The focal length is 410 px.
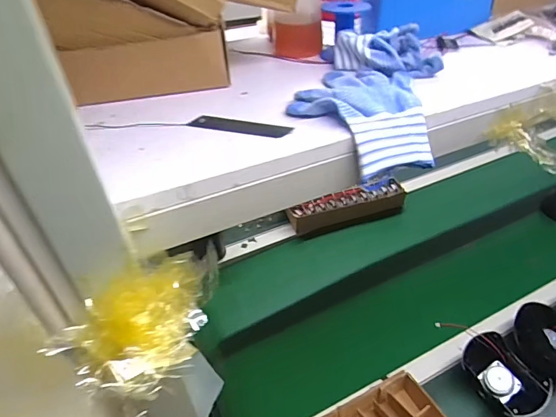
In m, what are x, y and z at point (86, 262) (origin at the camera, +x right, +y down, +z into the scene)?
(-0.123, 0.035, 0.280)

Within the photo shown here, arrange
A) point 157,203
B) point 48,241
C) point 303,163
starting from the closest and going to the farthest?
point 48,241 → point 157,203 → point 303,163

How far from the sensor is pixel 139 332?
0.922 feet

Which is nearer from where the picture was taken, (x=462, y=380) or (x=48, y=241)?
(x=48, y=241)

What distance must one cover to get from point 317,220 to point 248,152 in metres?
0.673

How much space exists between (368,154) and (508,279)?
2.778 ft

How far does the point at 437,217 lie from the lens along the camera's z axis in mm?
1076

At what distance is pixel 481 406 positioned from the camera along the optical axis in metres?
0.644

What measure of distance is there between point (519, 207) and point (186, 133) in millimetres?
950

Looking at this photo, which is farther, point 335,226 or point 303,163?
point 335,226

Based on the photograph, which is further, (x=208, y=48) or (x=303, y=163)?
(x=208, y=48)

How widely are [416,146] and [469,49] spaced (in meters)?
0.255

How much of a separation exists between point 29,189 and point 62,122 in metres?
0.044

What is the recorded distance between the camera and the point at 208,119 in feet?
1.344

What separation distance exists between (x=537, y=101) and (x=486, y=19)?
214 mm

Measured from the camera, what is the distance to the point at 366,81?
0.446 meters

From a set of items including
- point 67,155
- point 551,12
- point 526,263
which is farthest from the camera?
point 526,263

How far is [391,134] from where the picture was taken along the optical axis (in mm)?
381

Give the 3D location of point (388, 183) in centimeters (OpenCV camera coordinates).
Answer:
(28.7, -6.6, 105.3)

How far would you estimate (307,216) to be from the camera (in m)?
1.004

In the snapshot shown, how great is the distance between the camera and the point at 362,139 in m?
0.373

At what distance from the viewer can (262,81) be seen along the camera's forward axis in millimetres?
496

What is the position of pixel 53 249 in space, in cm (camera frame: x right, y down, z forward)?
(-13.7, 2.5, 26.7)
